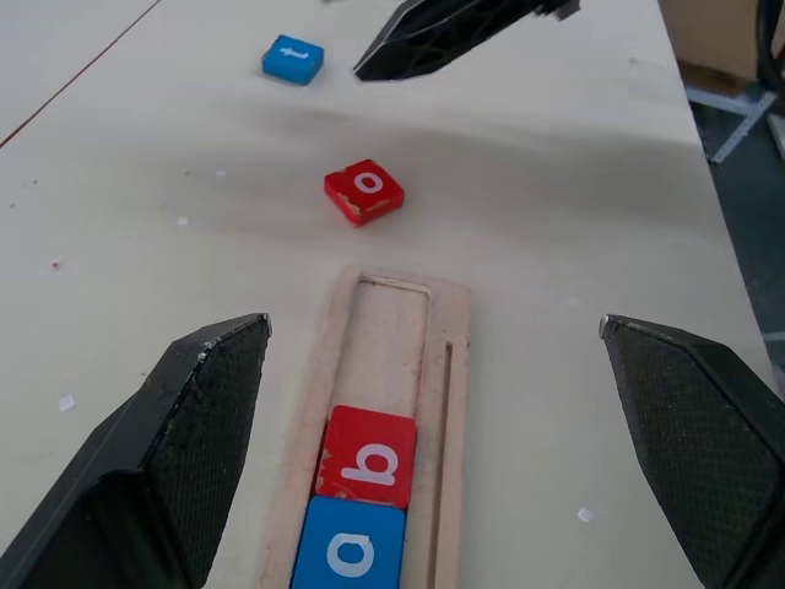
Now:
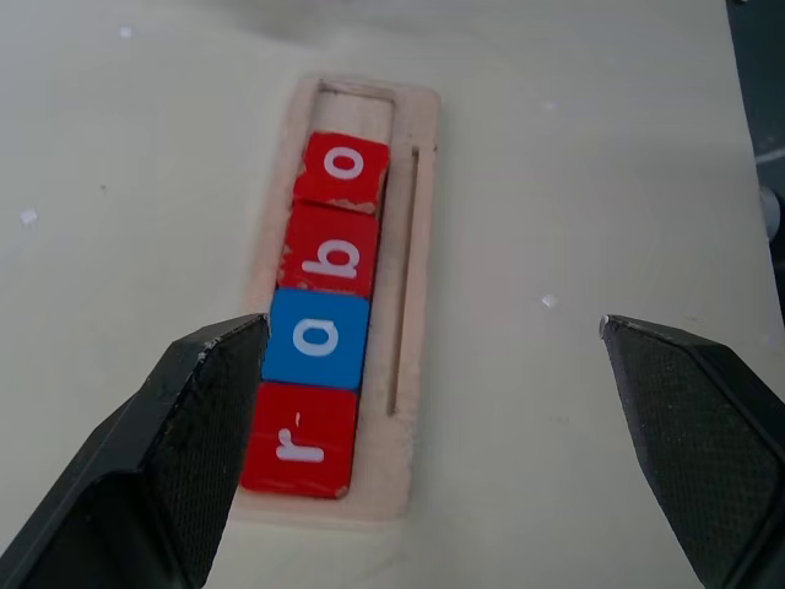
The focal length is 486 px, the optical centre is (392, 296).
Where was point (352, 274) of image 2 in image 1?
[390, 481]
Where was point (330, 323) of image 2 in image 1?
[366, 538]
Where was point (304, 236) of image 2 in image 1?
[344, 439]
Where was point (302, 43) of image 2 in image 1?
[344, 236]
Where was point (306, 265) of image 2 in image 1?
[344, 472]
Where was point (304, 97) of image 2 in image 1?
[345, 289]
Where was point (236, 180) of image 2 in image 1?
[276, 372]
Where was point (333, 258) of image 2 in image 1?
[371, 463]
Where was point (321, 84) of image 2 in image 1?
[361, 276]
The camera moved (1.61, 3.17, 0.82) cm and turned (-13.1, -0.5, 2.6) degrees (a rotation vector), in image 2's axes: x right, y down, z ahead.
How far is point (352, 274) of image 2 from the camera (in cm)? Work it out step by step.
Match in image 1: (390, 481)
Lens distortion: small
With the camera's turn undone = (390, 481) rotated by (13.1, 0.5, -2.6) degrees = (400, 362)
Parallax in y = 362 - 274 = 88 px
Pixels from centre = 362 - 296 = 66 px
Depth = (focal length · move down - pixels from centre · move ahead) / parallax = (486 · 3.17 - 66 · 0.82) / 88 = (1540.62 - 54.12) / 88 = 1486.5 / 88 = 16.9 cm
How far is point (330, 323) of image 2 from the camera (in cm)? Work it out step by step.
Match in image 1: (366, 538)
Lens distortion: small
With the camera's turn undone = (366, 538) rotated by (13.1, 0.5, -2.6) degrees = (380, 412)
Parallax in y = 412 - 323 = 89 px
Pixels from centre = 412 - 296 = 116 px
Depth = (focal length · move down - pixels from centre · move ahead) / parallax = (486 · 3.17 - 116 · 0.82) / 89 = (1540.62 - 95.12) / 89 = 1445.5 / 89 = 16.2 cm
